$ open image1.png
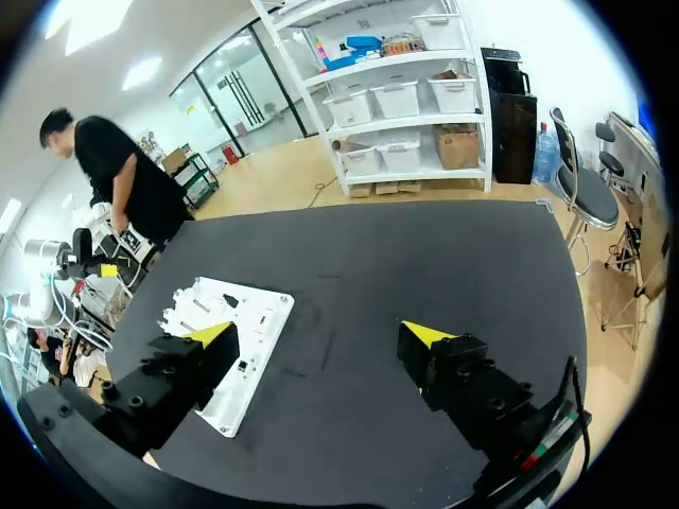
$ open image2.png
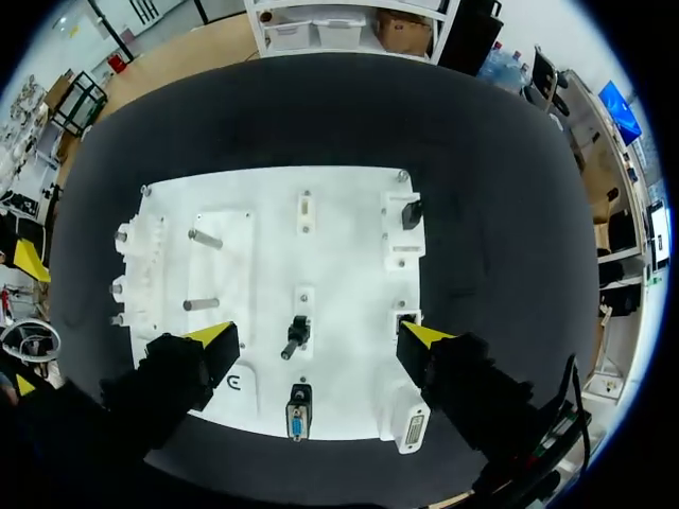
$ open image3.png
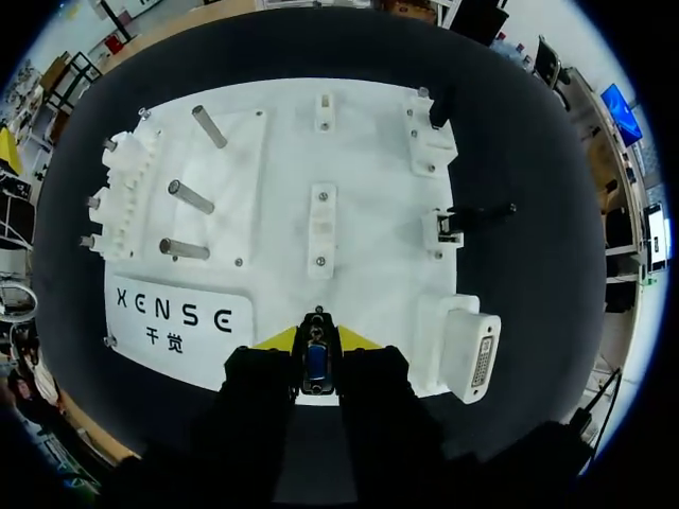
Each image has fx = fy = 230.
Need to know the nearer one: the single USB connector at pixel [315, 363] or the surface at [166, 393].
the single USB connector at pixel [315, 363]
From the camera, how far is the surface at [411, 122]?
0.134 m
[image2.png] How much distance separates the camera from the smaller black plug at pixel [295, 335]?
0.131 m
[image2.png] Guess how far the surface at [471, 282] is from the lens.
0.176 m
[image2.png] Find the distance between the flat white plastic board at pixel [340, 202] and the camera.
0.187 m
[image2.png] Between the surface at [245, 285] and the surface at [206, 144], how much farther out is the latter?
0.039 m
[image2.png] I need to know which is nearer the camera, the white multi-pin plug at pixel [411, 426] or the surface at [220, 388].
the white multi-pin plug at pixel [411, 426]
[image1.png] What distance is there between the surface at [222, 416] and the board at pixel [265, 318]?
0.173 m
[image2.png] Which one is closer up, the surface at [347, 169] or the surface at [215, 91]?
the surface at [347, 169]
